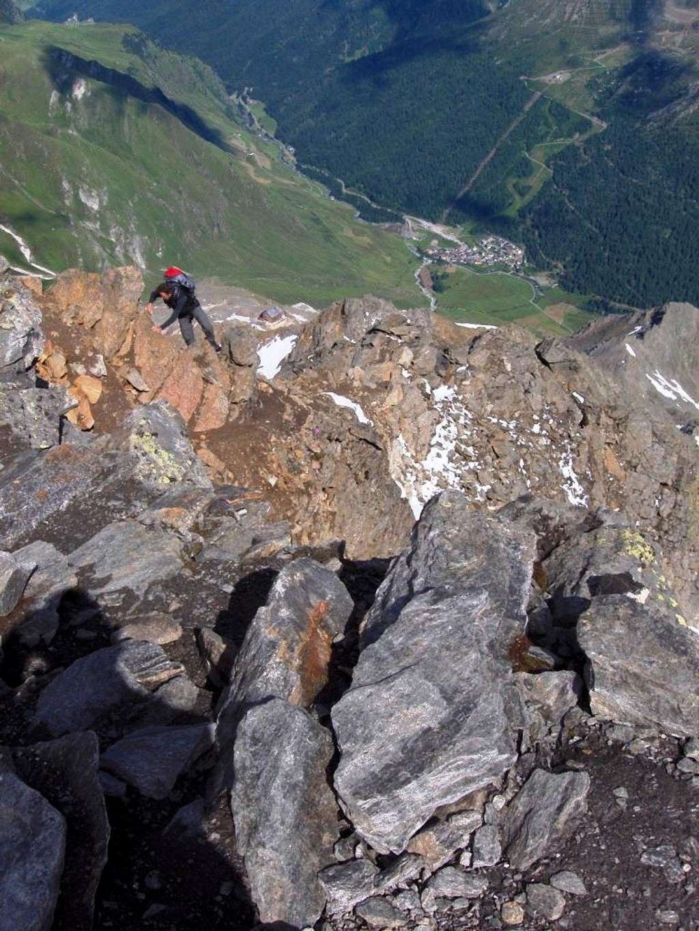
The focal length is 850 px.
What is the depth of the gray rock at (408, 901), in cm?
1018.8
